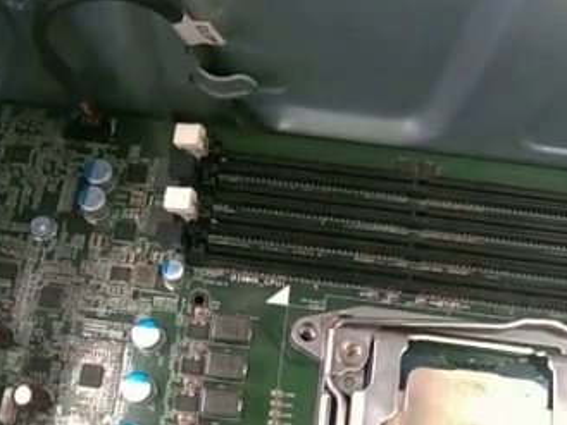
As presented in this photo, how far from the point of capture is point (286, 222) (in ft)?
0.67

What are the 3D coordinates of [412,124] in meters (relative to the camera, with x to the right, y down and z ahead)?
(0.039, -0.026, 0.213)

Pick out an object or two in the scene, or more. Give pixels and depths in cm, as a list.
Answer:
- lowered cpu cover [354, 394]: 18.4 cm

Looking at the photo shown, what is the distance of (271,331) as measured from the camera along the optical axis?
0.19 m

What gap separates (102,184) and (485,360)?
4.81 inches

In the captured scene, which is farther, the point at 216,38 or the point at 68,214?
the point at 68,214

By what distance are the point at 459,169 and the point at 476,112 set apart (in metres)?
0.02

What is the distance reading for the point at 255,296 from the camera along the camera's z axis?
198 mm

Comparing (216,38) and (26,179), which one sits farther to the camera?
(26,179)

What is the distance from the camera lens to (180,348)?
0.624ft

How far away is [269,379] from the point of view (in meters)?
0.19

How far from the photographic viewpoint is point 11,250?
19.9cm

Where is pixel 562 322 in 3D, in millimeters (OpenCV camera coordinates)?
(81, 32, 200)

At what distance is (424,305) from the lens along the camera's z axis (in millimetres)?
199

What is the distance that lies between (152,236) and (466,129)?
9.9 centimetres

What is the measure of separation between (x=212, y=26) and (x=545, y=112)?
0.312 feet

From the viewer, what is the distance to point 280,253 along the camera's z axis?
0.20 meters
